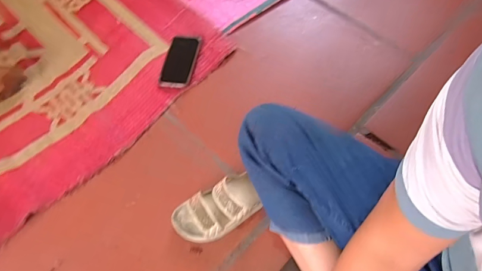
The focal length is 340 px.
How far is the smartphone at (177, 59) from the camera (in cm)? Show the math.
Edge pixels: (188, 36), (172, 88)
True size across the view ~ 13.5 cm
Apparent size = sqrt((188 - 172)**2 + (88 - 36)**2) = 54 px
Distance from the camera = focal length * true size / apparent size = 340 * 13.5 / 54 = 85.0 cm
